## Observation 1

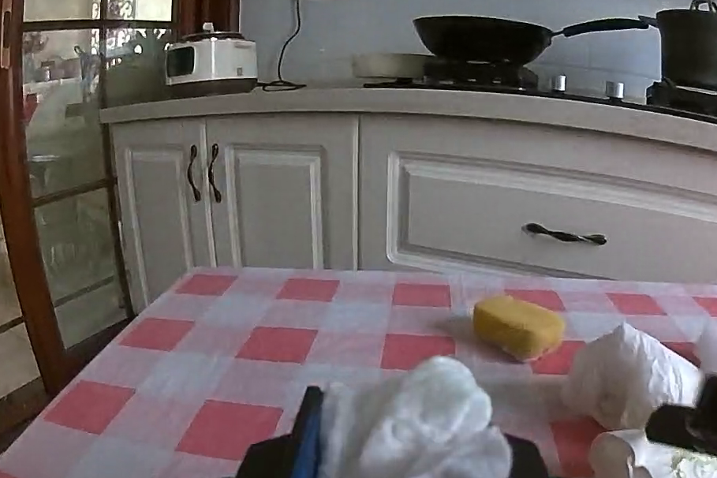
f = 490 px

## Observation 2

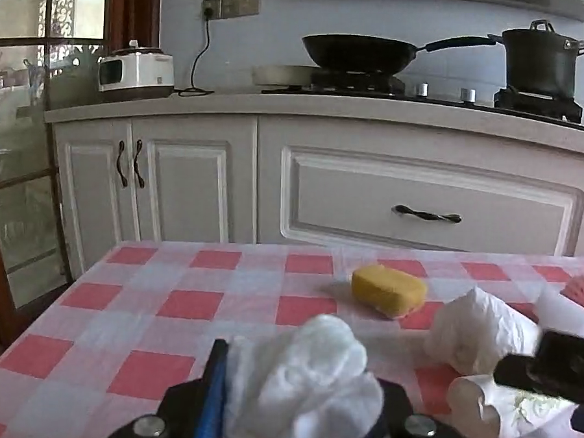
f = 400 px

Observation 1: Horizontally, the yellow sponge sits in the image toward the right.
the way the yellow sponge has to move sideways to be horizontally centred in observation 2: left.
